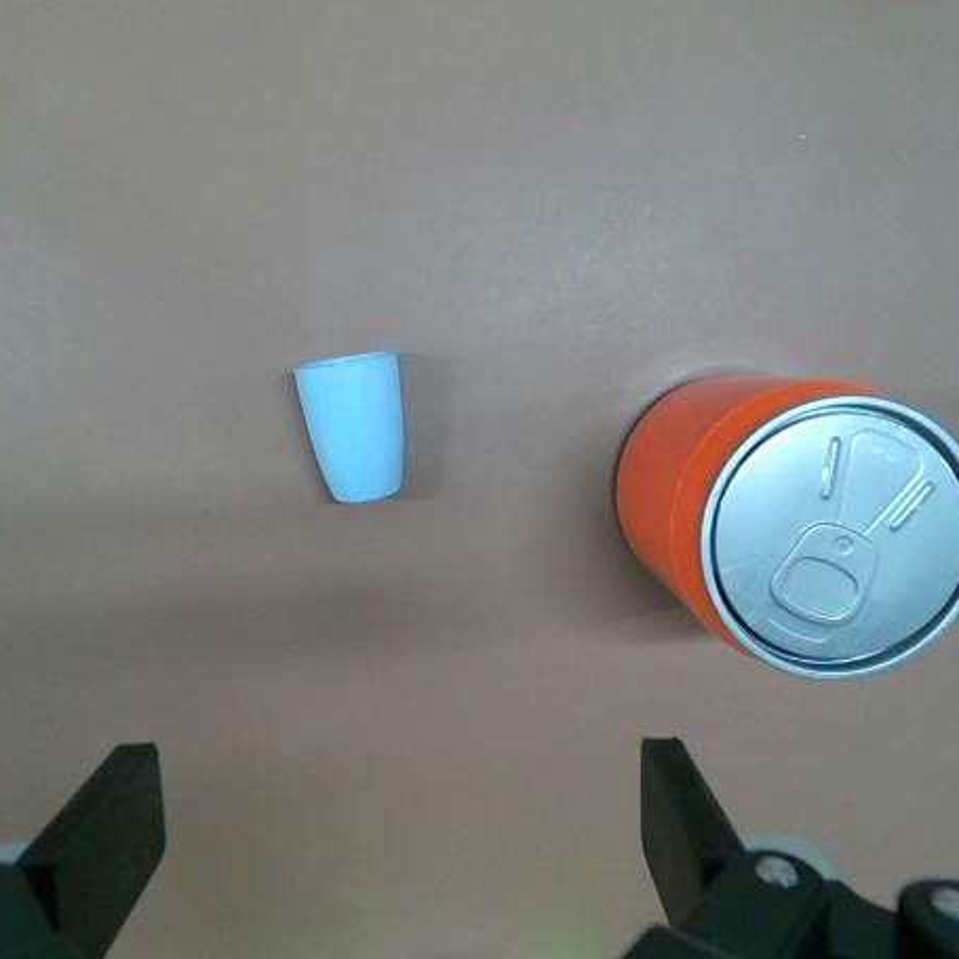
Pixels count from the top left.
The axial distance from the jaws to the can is 29.9 cm.
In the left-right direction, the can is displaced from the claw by 21.5 cm right.
